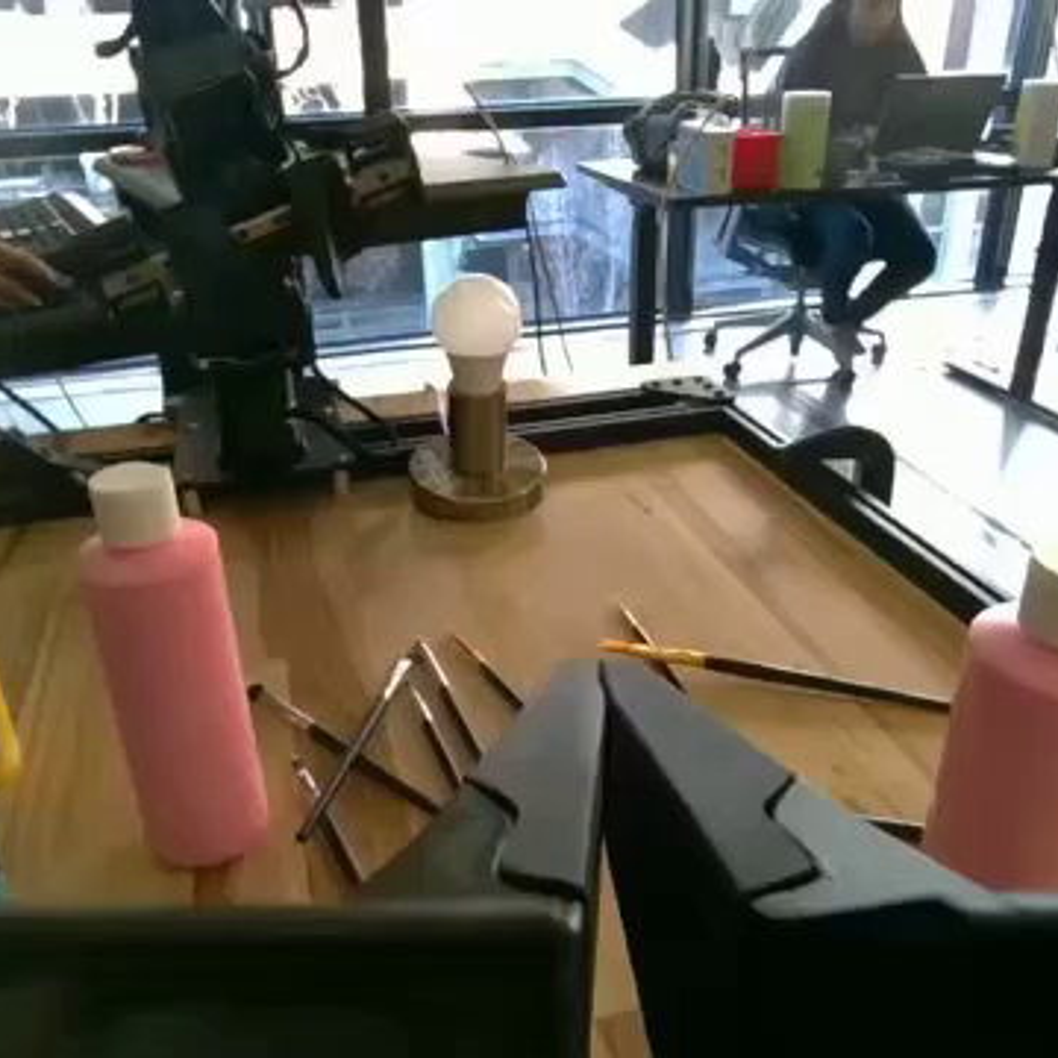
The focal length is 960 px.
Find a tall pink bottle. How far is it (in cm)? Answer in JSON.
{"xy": [154, 553], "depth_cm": 32.4}
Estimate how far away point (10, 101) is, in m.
3.14
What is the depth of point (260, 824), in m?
0.39
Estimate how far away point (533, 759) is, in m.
0.08
